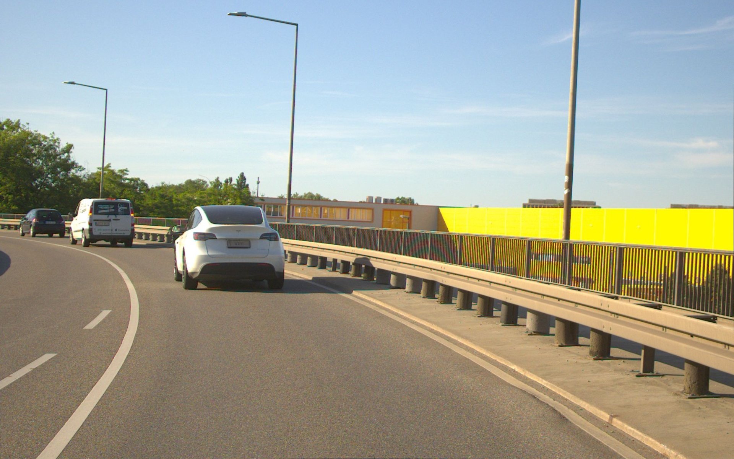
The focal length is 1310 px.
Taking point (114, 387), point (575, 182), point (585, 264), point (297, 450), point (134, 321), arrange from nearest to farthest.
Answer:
point (297, 450)
point (114, 387)
point (134, 321)
point (585, 264)
point (575, 182)

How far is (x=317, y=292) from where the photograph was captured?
2416 cm

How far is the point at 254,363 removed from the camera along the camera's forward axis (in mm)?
13015

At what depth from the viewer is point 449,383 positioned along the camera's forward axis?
11614 mm

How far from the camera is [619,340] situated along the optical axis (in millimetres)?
12526

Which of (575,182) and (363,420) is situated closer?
(363,420)

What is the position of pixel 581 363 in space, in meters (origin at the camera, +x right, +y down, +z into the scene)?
(2.04, 1.30, 12.35)

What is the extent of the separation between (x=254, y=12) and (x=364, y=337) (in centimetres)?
3440

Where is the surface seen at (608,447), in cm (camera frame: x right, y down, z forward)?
(155, 141, 835)

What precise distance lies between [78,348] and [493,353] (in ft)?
14.8

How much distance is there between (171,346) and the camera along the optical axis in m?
14.6

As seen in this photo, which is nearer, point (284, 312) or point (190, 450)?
point (190, 450)

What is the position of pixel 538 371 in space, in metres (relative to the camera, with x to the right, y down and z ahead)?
(1.58, 1.33, 11.92)

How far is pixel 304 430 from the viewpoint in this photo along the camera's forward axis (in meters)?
8.97

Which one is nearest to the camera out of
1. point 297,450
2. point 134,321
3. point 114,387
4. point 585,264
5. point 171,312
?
point 297,450

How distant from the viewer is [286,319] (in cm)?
1815

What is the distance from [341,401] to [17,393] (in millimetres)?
2721

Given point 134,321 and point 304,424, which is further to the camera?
point 134,321

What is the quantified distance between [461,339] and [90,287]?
11.2 m

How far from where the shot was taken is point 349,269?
30531 millimetres

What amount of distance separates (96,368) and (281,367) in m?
1.76

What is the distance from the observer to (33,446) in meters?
8.24

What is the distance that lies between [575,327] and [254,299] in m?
9.00
